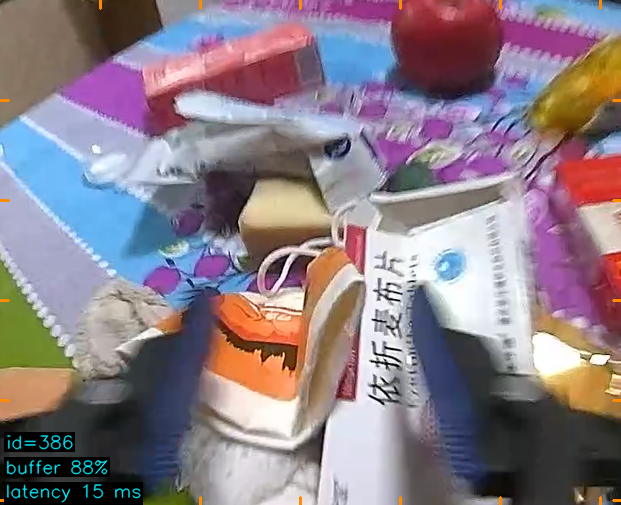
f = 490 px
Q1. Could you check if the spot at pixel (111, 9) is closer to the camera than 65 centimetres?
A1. no

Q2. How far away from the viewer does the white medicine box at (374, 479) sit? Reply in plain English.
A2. It's roughly 12.8 centimetres from the lens.

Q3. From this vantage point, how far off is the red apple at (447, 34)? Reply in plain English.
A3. 30.6 centimetres or so.

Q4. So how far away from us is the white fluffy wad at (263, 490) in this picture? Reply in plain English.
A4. 13.4 centimetres, roughly.

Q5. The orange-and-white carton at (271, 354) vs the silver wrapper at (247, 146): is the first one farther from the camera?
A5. no

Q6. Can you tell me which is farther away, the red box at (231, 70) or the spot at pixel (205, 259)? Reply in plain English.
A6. The red box at (231, 70) lies farther out.

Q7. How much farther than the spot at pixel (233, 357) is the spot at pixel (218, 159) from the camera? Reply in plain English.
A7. 9.2 centimetres more distance.

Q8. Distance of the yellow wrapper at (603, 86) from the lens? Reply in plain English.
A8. The depth is 26.0 centimetres.

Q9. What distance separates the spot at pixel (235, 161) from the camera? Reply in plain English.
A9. Around 25.0 centimetres.

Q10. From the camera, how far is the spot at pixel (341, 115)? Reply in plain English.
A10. Around 34.8 centimetres.

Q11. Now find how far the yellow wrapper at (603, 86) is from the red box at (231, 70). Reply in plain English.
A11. I get 26.5 centimetres.

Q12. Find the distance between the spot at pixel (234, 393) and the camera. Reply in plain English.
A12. It's about 14.9 centimetres away.

